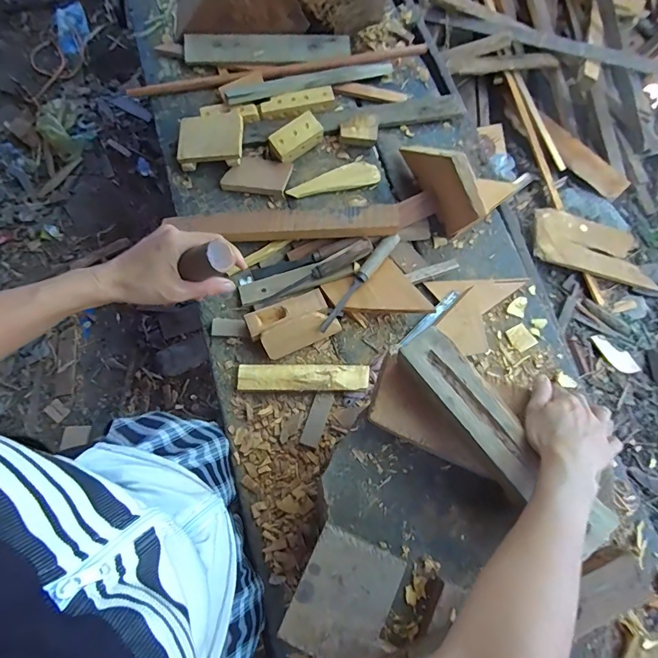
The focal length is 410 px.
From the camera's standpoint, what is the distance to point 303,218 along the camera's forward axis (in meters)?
0.795

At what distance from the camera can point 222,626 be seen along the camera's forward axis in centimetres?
37.5

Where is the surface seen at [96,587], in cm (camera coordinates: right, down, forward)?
(-12.1, 13.5, 21.1)

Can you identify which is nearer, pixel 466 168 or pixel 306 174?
pixel 466 168

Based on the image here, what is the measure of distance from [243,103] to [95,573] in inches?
35.34

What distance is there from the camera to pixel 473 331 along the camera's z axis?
0.765 metres

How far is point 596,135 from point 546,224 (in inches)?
20.23

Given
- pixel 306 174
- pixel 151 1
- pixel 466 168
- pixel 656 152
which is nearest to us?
pixel 466 168

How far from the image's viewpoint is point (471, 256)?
32.74 inches

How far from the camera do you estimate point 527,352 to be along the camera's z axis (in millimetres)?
772

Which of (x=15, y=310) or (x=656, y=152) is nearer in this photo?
(x=15, y=310)

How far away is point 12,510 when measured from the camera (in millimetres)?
200

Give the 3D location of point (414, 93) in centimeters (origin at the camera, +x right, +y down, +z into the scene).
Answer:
(19.7, -53.7, 93.5)

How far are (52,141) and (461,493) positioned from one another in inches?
73.39

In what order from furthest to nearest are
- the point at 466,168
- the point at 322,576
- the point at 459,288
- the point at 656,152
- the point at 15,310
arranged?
the point at 656,152 → the point at 459,288 → the point at 466,168 → the point at 322,576 → the point at 15,310

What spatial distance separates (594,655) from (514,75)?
1.650m

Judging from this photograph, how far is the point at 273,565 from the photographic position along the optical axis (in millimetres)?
648

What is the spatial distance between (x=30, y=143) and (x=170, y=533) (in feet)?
6.135

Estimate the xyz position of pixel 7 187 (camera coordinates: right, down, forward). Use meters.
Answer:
(-1.207, -0.529, 1.557)

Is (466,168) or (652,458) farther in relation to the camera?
(652,458)

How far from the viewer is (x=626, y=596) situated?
1.323 ft

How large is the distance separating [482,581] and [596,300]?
138.8 cm

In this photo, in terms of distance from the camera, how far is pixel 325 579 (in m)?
0.458
